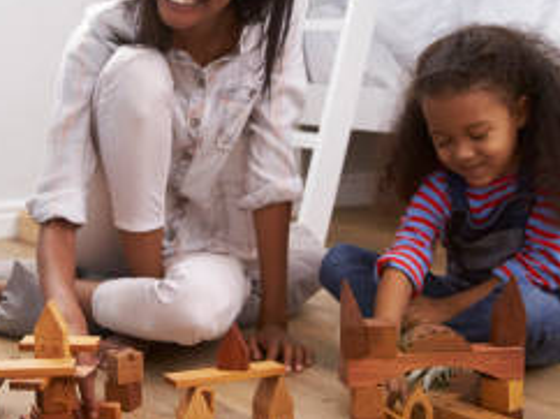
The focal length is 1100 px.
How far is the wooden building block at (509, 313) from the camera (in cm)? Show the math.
Edge pixels: (511, 283), (507, 347)
Real size ≈ 6.8 cm
Size in the image = √((511 - 507)² + (347 - 283)²) = 64 px
Depth = focal length × real size / size in the image = 1100 × 6.8 / 64 = 116.9 cm
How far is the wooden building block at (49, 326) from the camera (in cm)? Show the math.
Edge pixels: (49, 301), (51, 359)
Real size ≈ 5.6 cm
Size in the image = √((51 - 49)² + (359 - 301)²) = 58 px
Depth = focal length × real size / size in the image = 1100 × 5.6 / 58 = 106.2 cm
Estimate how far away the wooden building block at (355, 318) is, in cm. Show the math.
Edge pixels: (347, 284), (355, 358)
Real size ≈ 7.5 cm
Size in the image = √((355 - 347)² + (358 - 284)²) = 74 px
Depth = focal length × real size / size in the image = 1100 × 7.5 / 74 = 111.5 cm
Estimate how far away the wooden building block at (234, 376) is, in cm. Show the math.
Edge pixels: (168, 382), (288, 368)
Real size ≈ 12.5 cm
Size in the image = √((288 - 168)² + (382 - 368)²) = 121 px
Depth = focal length × real size / size in the image = 1100 × 12.5 / 121 = 113.6 cm
